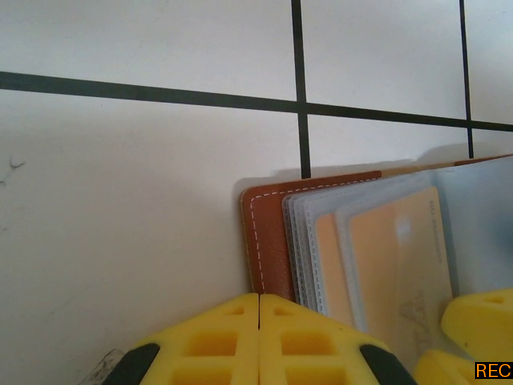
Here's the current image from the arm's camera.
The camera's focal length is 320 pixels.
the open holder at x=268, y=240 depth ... 92 millimeters.
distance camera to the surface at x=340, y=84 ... 115 millimeters.
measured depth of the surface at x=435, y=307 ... 114 millimeters.
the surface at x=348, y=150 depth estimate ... 116 millimeters.
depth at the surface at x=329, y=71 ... 113 millimeters.
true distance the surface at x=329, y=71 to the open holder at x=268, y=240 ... 65 millimeters.
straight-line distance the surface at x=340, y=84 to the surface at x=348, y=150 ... 24 millimeters.
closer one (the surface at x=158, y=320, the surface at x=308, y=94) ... The surface at x=158, y=320.
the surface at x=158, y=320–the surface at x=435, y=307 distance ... 96 millimeters.
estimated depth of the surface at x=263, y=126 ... 100 millimeters.
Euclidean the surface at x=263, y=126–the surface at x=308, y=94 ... 22 millimeters.
